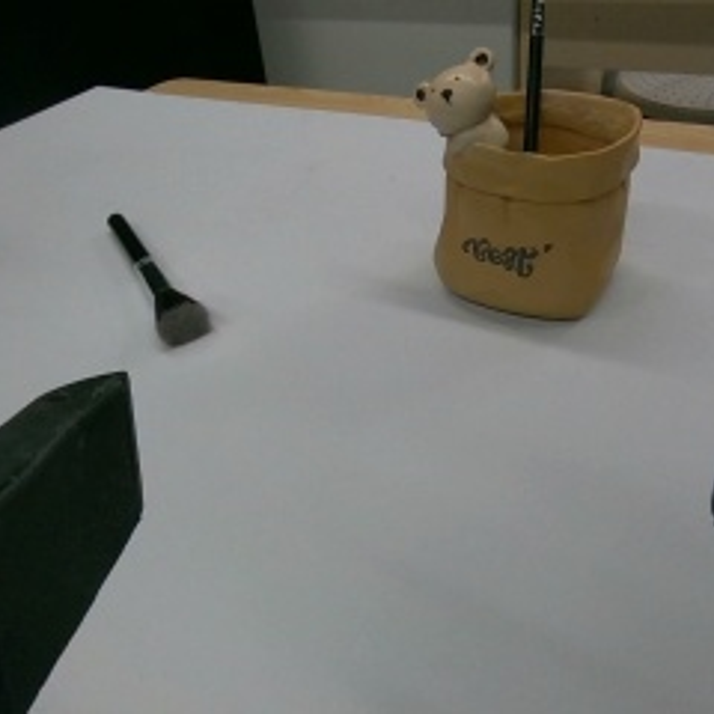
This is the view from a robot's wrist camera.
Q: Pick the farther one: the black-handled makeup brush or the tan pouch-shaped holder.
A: The black-handled makeup brush.
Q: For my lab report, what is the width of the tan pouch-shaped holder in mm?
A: 72 mm.
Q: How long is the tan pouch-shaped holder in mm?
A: 101 mm.
